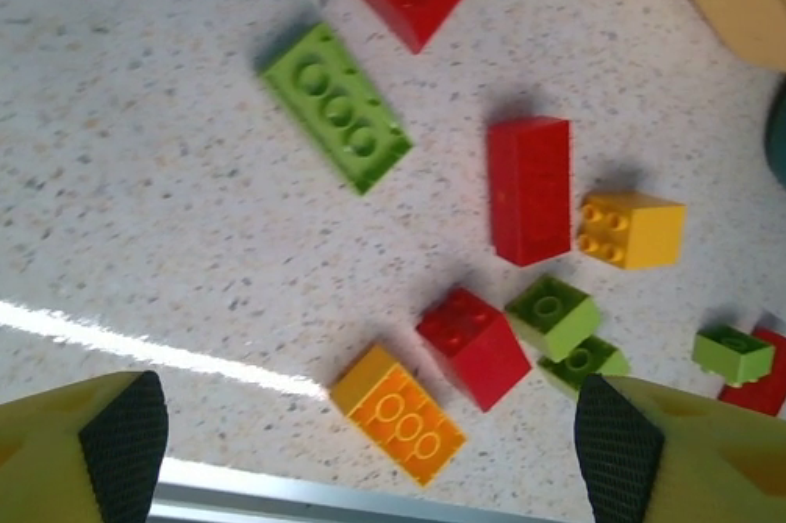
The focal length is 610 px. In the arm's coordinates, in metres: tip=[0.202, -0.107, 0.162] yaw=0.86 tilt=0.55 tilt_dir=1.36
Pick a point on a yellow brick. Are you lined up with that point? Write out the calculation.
Yellow brick: at (632, 230)
Going straight down, the gripper lands at: (178, 195)
Gap right in the image ~ 0.205 m
Gap up in the image ~ -0.032 m
Image right, in the arm's axes = (cos(yaw), sin(yaw)) = (cos(0.86), sin(0.86)) = (0.652, 0.758)
Image up, in the arm's axes = (-sin(yaw), cos(yaw)) = (-0.758, 0.652)
Move = gap right * image right + gap up * image up = 0.205 * (0.652, 0.758) + (-0.032) * (-0.758, 0.652) = (0.158, 0.135) m
New position = tip + move = (0.202, -0.107) + (0.158, 0.135) = (0.360, 0.028) m
Length of the move = sqrt(0.158**2 + 0.135**2) = 0.208 m
Lined up (within 0.02 m)? 0.208 >= 0.02, so no
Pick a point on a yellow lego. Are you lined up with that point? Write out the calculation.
Yellow lego: at (374, 394)
Going straight down, the gripper lands at: (178, 195)
Gap right in the image ~ 0.071 m
Gap up in the image ~ -0.090 m
Image right, in the arm's axes = (cos(yaw), sin(yaw)) = (cos(0.86), sin(0.86)) = (0.652, 0.758)
Image up, in the arm's axes = (-sin(yaw), cos(yaw)) = (-0.758, 0.652)
Move = gap right * image right + gap up * image up = 0.071 * (0.652, 0.758) + (-0.090) * (-0.758, 0.652) = (0.115, -0.005) m
New position = tip + move = (0.202, -0.107) + (0.115, -0.005) = (0.317, -0.112) m
Length of the move = sqrt(0.115**2 + (-0.005)**2) = 0.115 m
Lined up (within 0.02 m)? 0.115 >= 0.02, so no
